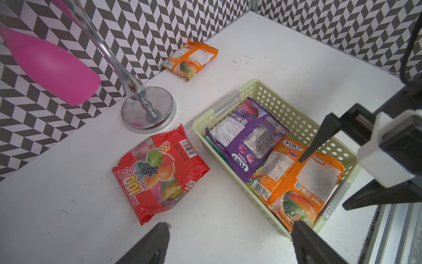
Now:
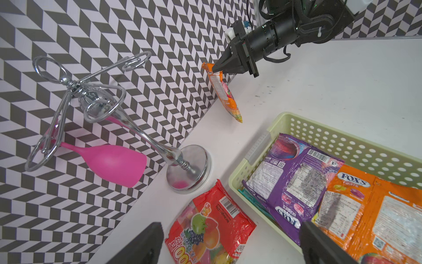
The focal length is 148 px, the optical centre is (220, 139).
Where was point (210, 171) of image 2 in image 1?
[173, 118]
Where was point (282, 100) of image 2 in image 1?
[256, 73]
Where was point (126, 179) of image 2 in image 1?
[67, 94]
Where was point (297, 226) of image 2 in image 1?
[246, 170]
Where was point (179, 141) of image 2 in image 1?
[142, 81]
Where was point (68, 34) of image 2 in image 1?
out of view
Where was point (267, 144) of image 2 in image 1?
[234, 104]
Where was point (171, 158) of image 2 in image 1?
[133, 90]
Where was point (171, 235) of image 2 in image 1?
[122, 164]
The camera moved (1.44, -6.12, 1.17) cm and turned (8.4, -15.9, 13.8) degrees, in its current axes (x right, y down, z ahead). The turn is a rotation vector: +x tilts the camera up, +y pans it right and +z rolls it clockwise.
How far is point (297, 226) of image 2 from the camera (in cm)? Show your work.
Match in image 1: (246, 170)
Lens distortion: small, but non-square pixels can throw off triangulation
Estimated depth ≈ 24.9 cm
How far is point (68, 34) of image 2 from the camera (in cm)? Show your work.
Match in image 1: out of view, so can't triangulate
Estimated depth ≈ 29.9 cm
